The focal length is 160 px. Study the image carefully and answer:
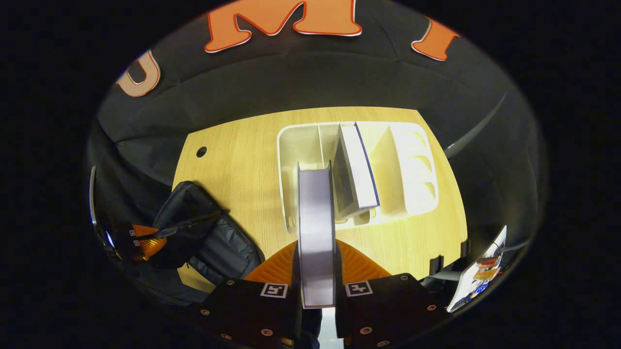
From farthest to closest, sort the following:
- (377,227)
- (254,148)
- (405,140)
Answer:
(254,148) > (377,227) > (405,140)

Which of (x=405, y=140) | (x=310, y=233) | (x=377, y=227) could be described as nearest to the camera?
(x=310, y=233)

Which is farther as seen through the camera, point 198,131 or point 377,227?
point 198,131

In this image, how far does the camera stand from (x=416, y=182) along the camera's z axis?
11.53 inches

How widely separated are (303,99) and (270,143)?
0.222m

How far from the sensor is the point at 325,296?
10.7cm

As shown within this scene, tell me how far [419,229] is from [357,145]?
0.384 m

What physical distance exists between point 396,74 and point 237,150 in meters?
0.625

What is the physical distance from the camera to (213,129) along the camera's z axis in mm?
582

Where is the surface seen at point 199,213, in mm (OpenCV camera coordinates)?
(-341, 120, 380)

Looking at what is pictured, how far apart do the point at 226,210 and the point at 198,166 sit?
269 mm

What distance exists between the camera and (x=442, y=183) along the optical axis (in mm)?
434

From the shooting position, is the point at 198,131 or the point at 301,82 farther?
the point at 198,131

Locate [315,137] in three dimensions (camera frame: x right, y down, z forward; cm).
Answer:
(0.9, -10.9, 35.2)

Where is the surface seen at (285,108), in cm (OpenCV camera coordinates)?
(-10.1, -31.4, 55.7)

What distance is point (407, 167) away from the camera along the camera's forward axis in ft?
0.982

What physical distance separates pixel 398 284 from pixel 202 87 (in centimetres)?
62.3

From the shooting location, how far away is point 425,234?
0.373 m

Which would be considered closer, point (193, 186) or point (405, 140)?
point (405, 140)

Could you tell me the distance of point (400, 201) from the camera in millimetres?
307

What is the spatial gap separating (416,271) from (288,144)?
573 millimetres

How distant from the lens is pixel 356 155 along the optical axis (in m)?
0.232

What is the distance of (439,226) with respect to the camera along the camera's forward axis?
37.7 centimetres
